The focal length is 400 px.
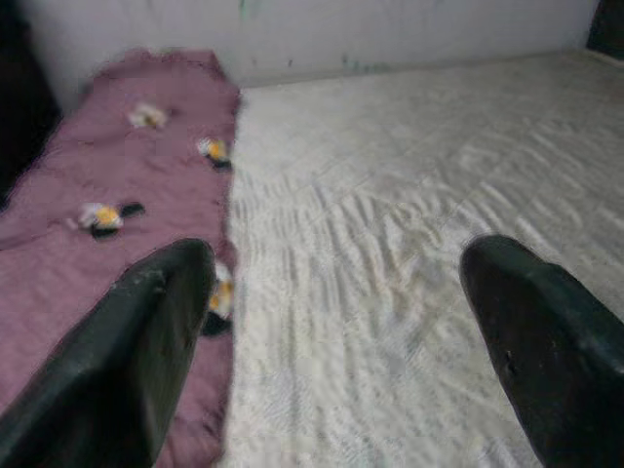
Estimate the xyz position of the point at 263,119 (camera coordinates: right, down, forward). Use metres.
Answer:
(-0.146, -0.326, 1.123)

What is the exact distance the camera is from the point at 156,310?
0.07 m

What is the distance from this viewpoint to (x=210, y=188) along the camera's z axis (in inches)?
32.39

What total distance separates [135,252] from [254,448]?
39.6 cm

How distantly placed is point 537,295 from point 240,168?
0.88 metres

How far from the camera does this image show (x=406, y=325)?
1.749 ft

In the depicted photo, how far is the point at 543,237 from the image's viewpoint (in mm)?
649

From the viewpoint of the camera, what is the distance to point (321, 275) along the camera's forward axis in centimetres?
62.0

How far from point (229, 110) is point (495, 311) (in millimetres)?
1130

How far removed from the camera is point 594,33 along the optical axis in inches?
53.22

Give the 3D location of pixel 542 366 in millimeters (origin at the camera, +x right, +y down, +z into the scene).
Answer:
(40, 23, 69)

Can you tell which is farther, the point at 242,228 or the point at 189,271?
the point at 242,228

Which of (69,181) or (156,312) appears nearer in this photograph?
(156,312)

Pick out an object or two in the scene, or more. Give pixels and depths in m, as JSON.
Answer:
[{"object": "blanket", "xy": [128, 194], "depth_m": 0.822}]

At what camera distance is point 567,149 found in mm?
871

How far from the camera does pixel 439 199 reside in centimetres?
75.7

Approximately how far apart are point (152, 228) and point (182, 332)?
69.5 cm

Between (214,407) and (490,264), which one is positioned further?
(214,407)
